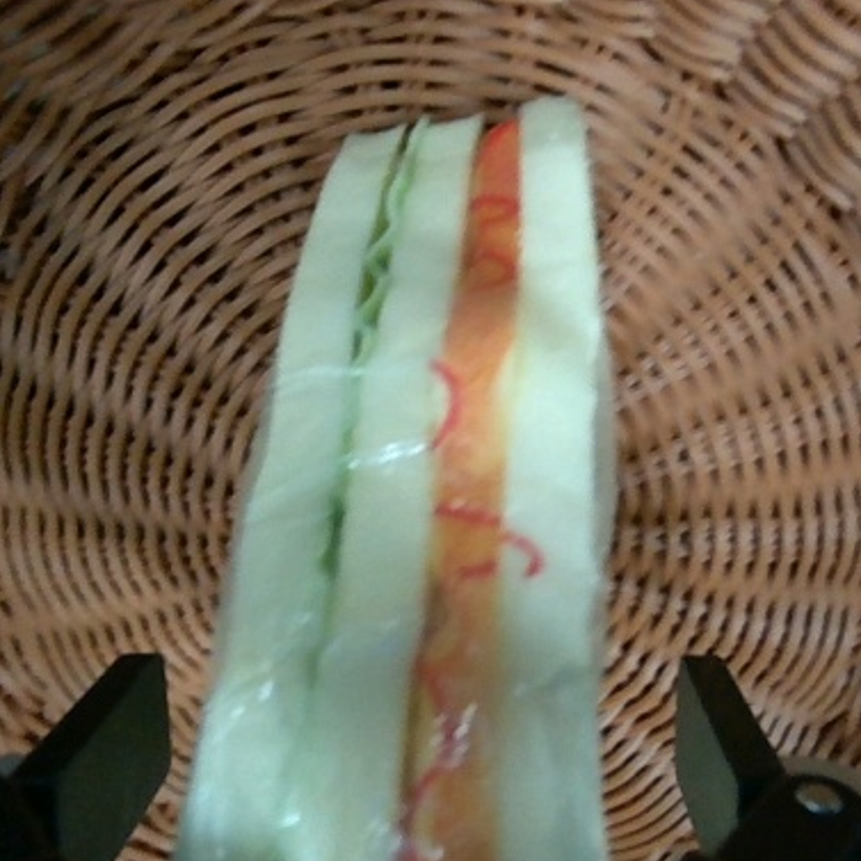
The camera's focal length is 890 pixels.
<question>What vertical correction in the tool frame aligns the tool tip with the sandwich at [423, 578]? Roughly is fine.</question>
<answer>Up: 35mm</answer>
